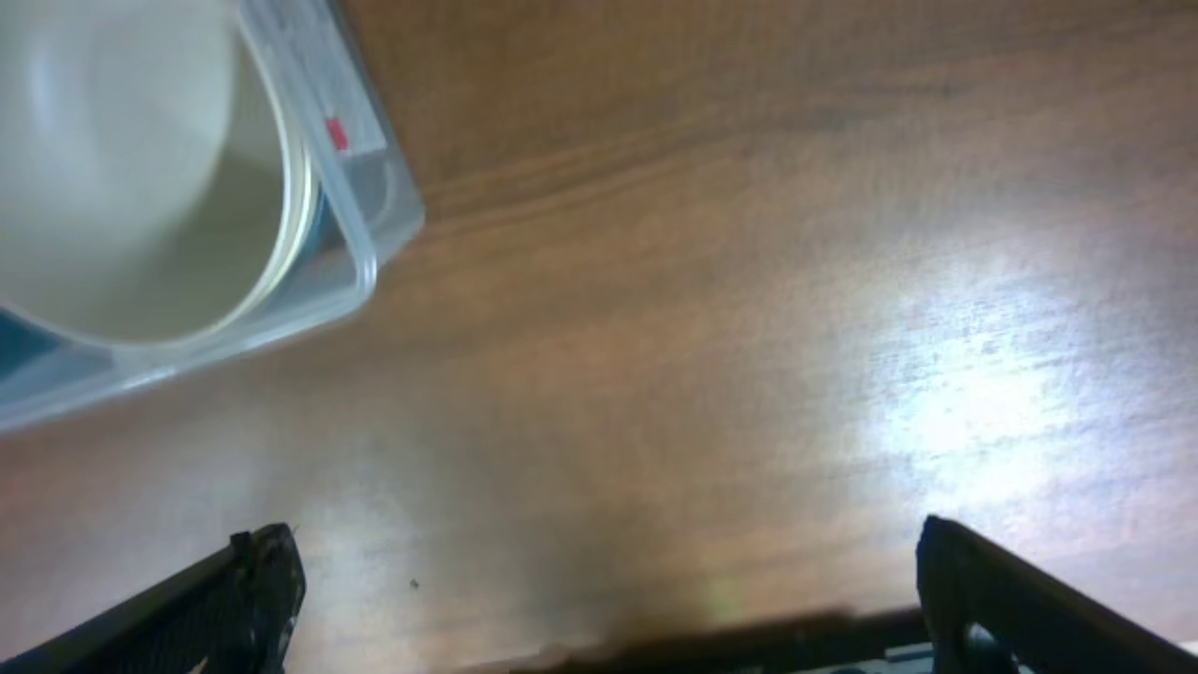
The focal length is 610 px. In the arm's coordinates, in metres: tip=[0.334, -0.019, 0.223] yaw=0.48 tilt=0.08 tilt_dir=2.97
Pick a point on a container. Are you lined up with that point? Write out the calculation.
Container: at (68, 375)
Going straight down, the gripper lands at: (625, 235)
Error right in the image ≈ -0.250 m
Error up in the image ≈ -0.053 m
Image right, in the arm's axes = (cos(yaw), sin(yaw)) = (cos(0.48), sin(0.48)) = (0.887, 0.462)
Image up, in the arm's axes = (-sin(yaw), cos(yaw)) = (-0.462, 0.887)
Move = error right · image right + error up · image up = -0.250 · (0.887, 0.462) + (-0.053) · (-0.462, 0.887) = (-0.197, -0.163) m
New position = tip + move = (0.334, -0.019) + (-0.197, -0.163) = (0.137, -0.182) m
Distance to move = √((-0.197)² + (-0.163)²) = 0.256 m
Lined up (within 0.02 m)? 0.256 ≥ 0.02, so no
